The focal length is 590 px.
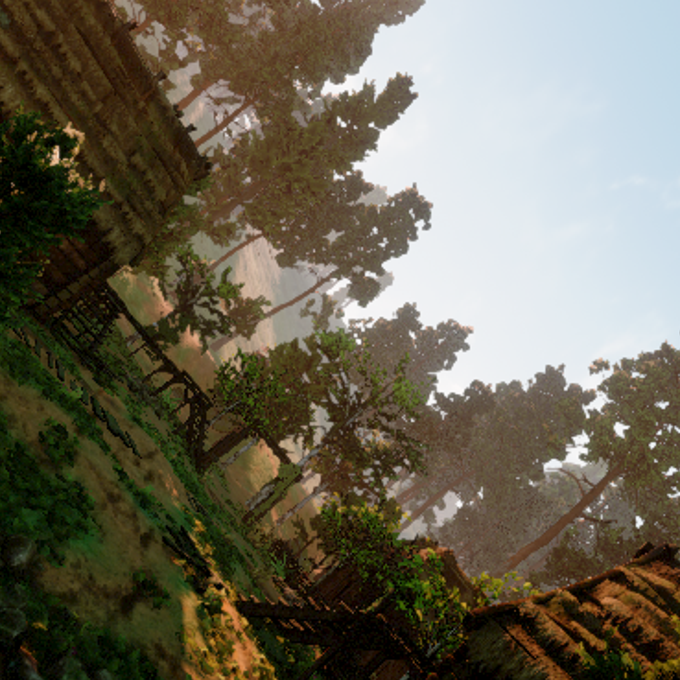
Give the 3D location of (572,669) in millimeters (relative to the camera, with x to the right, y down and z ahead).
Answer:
(3452, 4873, 8256)

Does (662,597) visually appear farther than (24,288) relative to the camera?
Yes

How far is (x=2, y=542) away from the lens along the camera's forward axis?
7.25m

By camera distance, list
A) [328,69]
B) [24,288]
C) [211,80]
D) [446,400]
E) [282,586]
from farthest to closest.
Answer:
[446,400] → [328,69] → [211,80] → [282,586] → [24,288]

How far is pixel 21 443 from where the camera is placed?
9.98 meters

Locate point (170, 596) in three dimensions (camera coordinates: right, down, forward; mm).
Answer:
(-2890, 4476, 10334)

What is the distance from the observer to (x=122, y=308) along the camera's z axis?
73.9 feet

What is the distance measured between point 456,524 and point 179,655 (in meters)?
68.6

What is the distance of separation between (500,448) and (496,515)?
8427 mm

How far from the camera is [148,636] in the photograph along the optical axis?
8.86 meters

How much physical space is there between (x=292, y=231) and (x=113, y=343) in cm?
3767

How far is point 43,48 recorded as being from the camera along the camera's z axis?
17.1 m

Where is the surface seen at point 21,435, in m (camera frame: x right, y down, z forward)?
(-5.25, 1.63, 10.21)

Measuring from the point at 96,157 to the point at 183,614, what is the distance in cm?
1376

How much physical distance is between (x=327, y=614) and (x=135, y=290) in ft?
139

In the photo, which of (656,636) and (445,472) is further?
(445,472)

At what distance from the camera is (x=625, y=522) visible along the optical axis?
247ft

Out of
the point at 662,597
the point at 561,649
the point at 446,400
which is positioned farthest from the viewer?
the point at 446,400

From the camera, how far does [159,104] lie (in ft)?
71.0

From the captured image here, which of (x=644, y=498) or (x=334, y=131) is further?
(x=644, y=498)

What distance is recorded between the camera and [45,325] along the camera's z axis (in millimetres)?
19391

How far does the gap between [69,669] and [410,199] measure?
218 ft

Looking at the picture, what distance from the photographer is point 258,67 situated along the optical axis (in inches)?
2124
